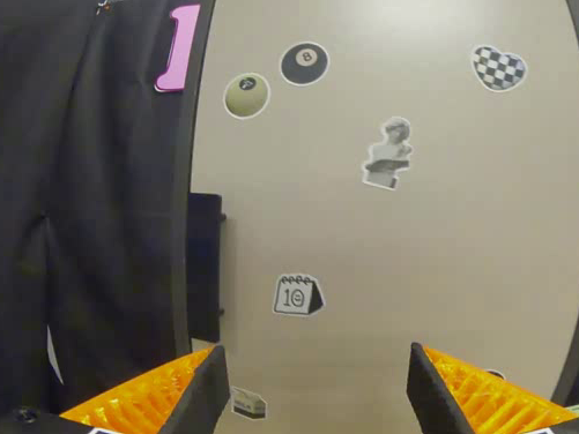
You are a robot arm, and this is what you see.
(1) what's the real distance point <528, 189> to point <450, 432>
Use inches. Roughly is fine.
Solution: 9
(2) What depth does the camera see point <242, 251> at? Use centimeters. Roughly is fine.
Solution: 32
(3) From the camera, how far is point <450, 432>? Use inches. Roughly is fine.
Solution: 3
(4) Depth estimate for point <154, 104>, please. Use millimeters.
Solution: 929
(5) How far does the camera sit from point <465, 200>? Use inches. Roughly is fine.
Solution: 10
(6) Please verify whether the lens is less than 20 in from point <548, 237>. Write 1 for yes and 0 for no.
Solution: 1
